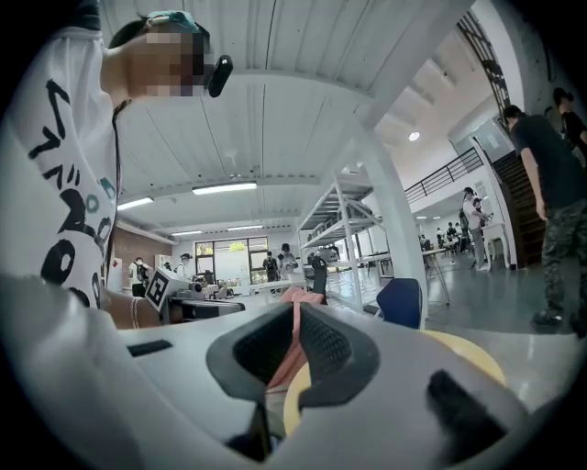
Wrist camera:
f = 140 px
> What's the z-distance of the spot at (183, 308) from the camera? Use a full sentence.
Measured from the camera, the spot at (183, 308) is 18.5 cm away.
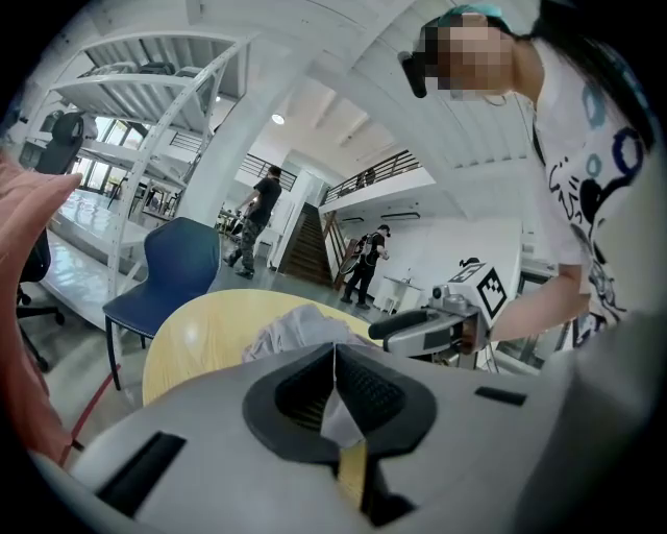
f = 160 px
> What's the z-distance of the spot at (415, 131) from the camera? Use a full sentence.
Measured from the camera, the spot at (415, 131) is 145.2 cm away.
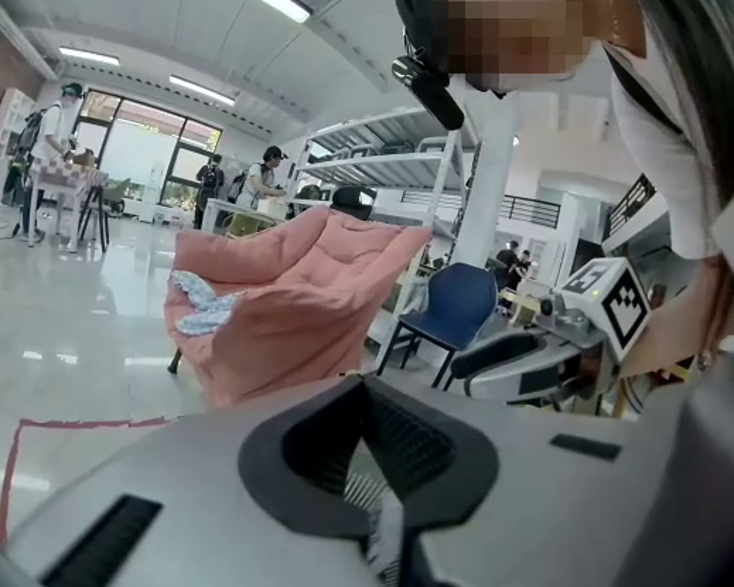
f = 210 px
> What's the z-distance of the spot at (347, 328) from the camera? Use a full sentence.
Measured from the camera, the spot at (347, 328) is 48.6 cm away.
